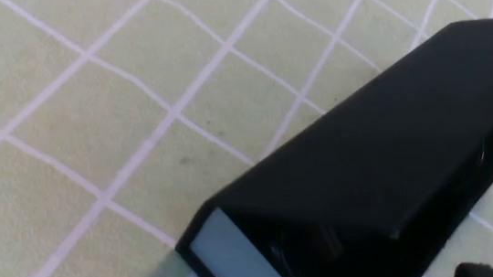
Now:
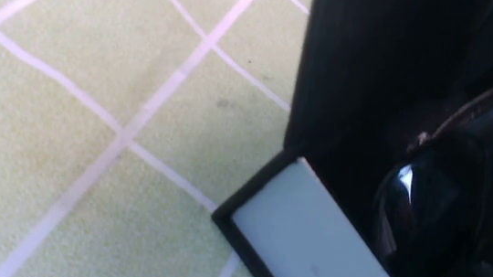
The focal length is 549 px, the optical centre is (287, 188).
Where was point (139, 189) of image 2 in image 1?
[114, 237]
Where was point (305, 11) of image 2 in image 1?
[261, 70]
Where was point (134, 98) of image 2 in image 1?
[111, 168]
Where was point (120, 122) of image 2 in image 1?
[100, 188]
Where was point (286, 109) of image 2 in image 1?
[238, 157]
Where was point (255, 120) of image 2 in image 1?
[212, 170]
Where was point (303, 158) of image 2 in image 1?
[217, 209]
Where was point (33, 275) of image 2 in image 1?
out of view
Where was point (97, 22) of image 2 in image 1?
[82, 115]
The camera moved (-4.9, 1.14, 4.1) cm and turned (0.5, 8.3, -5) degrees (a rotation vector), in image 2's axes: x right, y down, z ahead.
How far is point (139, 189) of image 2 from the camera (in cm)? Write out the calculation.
In image 1: (114, 237)
Lens distortion: small
With the camera's turn undone = (114, 237) rotated by (-0.5, -8.3, 5) degrees = (17, 225)
Shift in x = 17 - 139 = -122 px
Pixels from centre = 17 - 287 = -270 px
Depth = (focal length * move right - pixels from centre * move ahead) / shift = (549 * (-4.9) - (-270) * 4.1) / (-122) = (-2690.1 - (-1107)) / (-122) = -1583.1 / (-122) = 13.0 cm
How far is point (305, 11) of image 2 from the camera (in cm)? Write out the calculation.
In image 1: (261, 70)
Lens distortion: small
With the camera's turn undone = (261, 70) rotated by (-0.5, -8.3, 5) degrees = (191, 68)
Shift in x = 191 - 305 = -114 px
Pixels from centre = 191 - 287 = -96 px
Depth = (focal length * move right - pixels from centre * move ahead) / shift = (549 * (-4.9) - (-96) * 4.1) / (-114) = (-2690.1 - (-393.6)) / (-114) = -2296.5 / (-114) = 20.1 cm
